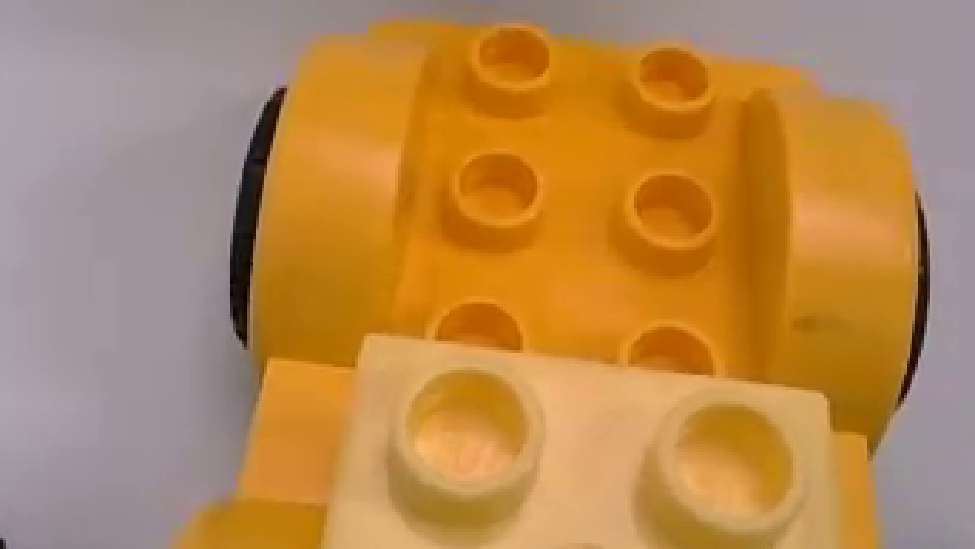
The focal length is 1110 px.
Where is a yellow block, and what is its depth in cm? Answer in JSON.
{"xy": [669, 209], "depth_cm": 10.6}
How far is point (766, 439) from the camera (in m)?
0.071
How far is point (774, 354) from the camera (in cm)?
9.2
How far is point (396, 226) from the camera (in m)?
0.094
